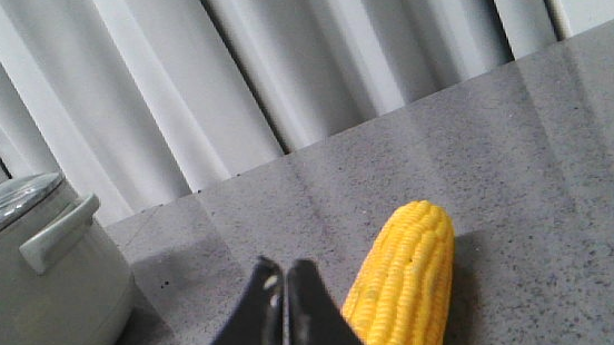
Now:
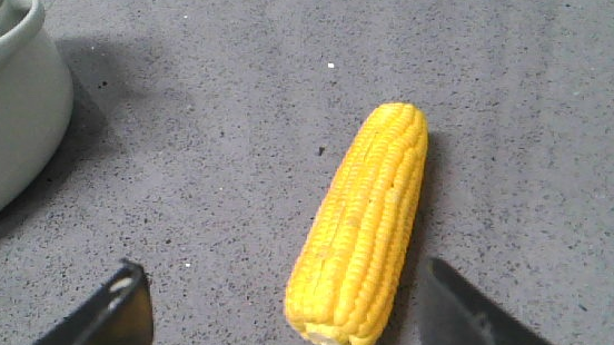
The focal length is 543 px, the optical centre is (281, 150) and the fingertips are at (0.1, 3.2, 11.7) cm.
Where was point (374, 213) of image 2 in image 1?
[393, 284]
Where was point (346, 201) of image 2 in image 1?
[364, 282]
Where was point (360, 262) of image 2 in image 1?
[382, 326]
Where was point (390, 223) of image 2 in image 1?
[413, 291]
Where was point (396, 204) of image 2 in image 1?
[417, 275]
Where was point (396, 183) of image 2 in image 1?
[415, 258]
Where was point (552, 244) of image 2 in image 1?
[610, 290]
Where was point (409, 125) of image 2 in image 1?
[425, 214]
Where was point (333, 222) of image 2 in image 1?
[353, 301]
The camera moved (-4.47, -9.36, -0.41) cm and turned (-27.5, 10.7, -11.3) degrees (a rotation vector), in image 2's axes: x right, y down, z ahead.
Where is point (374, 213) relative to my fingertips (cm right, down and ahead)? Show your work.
Same point in image 1: (393, 284)
Lens distortion: small
Without the rotation = (393, 284) rotated by (27.5, -10.7, 11.3) degrees = (287, 28)
Shift in y = 28 - 213 = -185 px
Pixels from centre = 28 - 150 = -122 px
Depth = (focal length × move down - pixels from centre × move ahead) / shift = (543 × (-9.36) - (-122) × (-0.41)) / (-185) = (-5082.48 - 50.02) / (-185) = -5132.5 / (-185) = 27.7 cm
Right of the camera = (x - centre x) × depth / focal length = (374 - 281) × 27.7 / 543 = 4.7 cm
Down from the camera = (y - centre y) × depth / focal length = (213 - 150) × 27.7 / 543 = 3.2 cm
Offset = (right, down, depth) - fingertips = (4.7, 3.2, 27.7) - (0.1, 3.2, 11.7) = (4.6, 0.0, 16.0) cm
Between the fingers? no
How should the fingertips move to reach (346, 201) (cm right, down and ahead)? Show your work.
Same point in image 1: (364, 282)
Lens distortion: small
Without the rotation = (364, 282) rotated by (27.5, -10.7, 11.3) degrees = (259, 21)
Shift in y = 21 - 201 = -180 px
Pixels from centre = 21 - 150 = -129 px
Depth = (focal length × move down - pixels from centre × move ahead) / shift = (543 × (-9.36) - (-129) × (-0.41)) / (-180) = (-5082.48 - 52.89) / (-180) = -5135.37 / (-180) = 28.5 cm
Right of the camera = (x - centre x) × depth / focal length = (346 - 281) × 28.5 / 543 = 3.4 cm
Down from the camera = (y - centre y) × depth / focal length = (201 - 150) × 28.5 / 543 = 2.7 cm
Offset = (right, down, depth) - fingertips = (3.4, 2.7, 28.5) - (0.1, 3.2, 11.7) = (3.3, -0.5, 16.8) cm
Between the fingers? no
